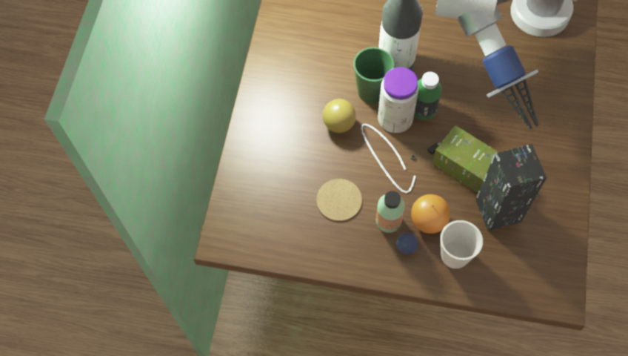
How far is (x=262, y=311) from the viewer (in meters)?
2.363

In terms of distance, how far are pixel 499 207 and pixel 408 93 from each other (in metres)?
0.268

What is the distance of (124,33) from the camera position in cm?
122.5

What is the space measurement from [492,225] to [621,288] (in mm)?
1083

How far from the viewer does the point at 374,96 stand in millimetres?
1606

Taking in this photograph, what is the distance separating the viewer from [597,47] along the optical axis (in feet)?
8.994

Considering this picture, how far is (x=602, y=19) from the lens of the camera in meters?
2.790

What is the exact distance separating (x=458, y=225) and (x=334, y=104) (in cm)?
34.2

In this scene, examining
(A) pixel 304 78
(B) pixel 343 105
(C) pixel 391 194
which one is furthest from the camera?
(A) pixel 304 78

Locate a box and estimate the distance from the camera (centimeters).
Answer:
[510, 187], 133.5 centimeters

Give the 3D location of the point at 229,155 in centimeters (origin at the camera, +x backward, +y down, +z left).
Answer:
(-159.5, -4.5, 17.0)

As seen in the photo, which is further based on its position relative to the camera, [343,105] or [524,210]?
[343,105]

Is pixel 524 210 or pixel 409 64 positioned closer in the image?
pixel 524 210

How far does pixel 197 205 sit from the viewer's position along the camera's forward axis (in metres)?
1.879

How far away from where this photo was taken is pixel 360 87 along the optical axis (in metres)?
1.591

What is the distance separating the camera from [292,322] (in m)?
2.347

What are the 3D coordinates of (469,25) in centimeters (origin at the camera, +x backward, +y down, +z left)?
(-146.7, -28.0, -28.6)

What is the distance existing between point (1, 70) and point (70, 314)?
93.3 centimetres
